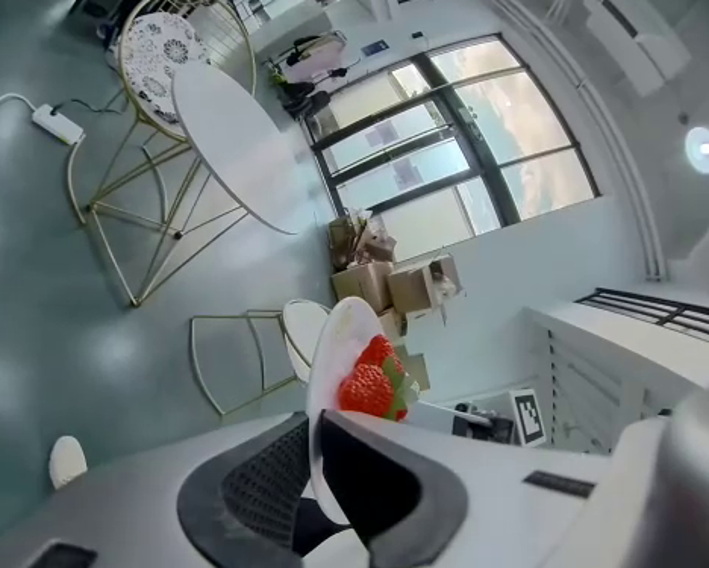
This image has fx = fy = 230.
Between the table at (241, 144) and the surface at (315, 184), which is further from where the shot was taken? surface at (315, 184)
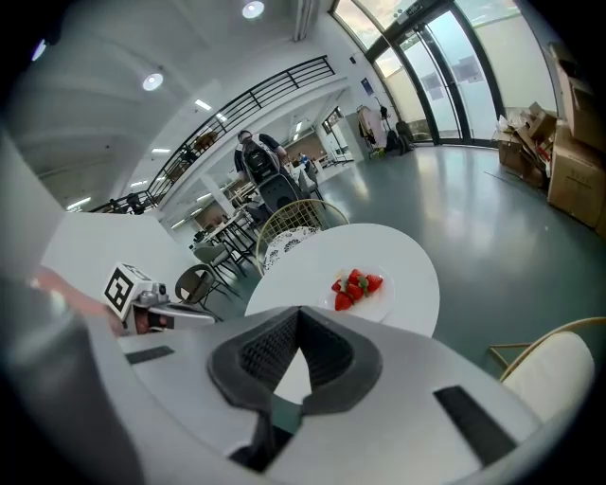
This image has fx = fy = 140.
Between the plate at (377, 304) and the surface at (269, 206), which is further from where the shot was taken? surface at (269, 206)
